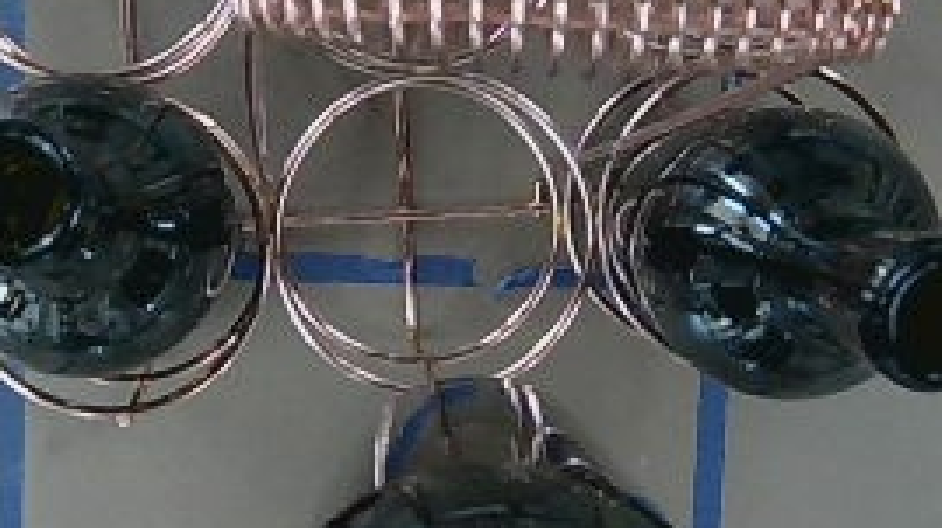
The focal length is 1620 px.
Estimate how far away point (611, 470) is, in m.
0.56
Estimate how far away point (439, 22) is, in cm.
22.9
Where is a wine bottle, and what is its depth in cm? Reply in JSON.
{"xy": [82, 201], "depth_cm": 28.6}
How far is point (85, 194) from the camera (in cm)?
28.6
